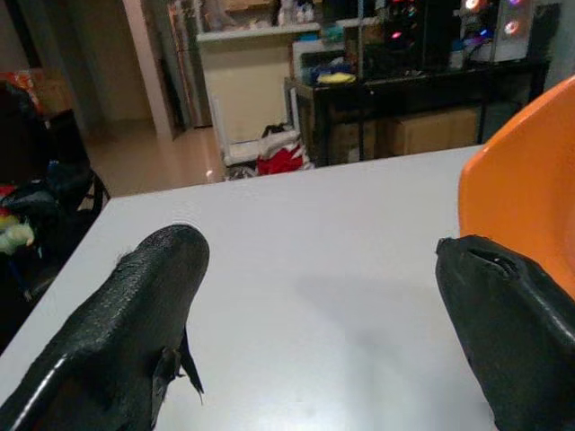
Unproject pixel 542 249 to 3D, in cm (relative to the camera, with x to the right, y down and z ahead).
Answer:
(14.8, 1.9, 21.5)

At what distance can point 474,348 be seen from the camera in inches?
3.28

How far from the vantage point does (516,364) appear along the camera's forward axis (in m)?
0.07

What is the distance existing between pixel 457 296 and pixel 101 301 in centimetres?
7.8

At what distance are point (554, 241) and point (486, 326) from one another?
18.2 centimetres

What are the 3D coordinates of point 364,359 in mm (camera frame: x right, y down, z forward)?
(53, 106, 271)

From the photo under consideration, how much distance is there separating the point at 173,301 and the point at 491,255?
0.07 meters

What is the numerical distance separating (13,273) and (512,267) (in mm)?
1289

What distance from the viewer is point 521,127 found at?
0.636ft

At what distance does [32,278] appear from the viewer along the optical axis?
106.4 cm

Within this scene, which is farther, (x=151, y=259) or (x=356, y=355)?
(x=356, y=355)

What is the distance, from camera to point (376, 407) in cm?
23.7

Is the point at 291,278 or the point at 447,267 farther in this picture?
the point at 291,278

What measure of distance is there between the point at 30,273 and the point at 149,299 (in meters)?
1.25

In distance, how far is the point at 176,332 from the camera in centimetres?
7.9

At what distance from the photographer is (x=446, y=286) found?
0.10m

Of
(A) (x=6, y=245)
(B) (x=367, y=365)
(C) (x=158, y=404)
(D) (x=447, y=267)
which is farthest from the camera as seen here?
(A) (x=6, y=245)

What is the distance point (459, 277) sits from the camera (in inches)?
3.44

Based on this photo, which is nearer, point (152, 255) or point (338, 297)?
point (152, 255)

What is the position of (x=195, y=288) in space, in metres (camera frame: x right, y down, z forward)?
(-0.025, 0.019, 0.095)

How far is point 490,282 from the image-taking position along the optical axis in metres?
0.08

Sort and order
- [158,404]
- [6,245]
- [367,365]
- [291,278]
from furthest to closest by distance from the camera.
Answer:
[6,245]
[291,278]
[367,365]
[158,404]
